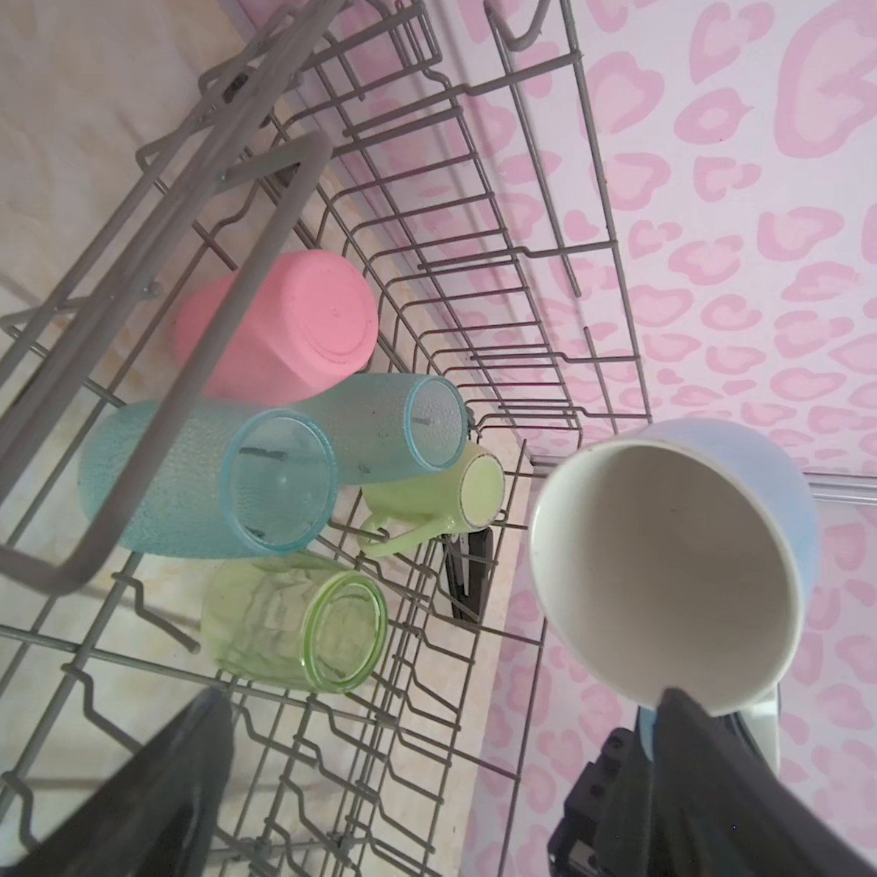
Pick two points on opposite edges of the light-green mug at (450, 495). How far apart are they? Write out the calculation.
Physical size ≈ 12.6 cm
Edges: (367, 530), (504, 473)
Size in pixels = √((504 - 367)² + (530 - 473)²) = 148 px
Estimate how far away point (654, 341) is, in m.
0.601
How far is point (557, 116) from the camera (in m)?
0.395
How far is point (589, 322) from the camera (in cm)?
60.1
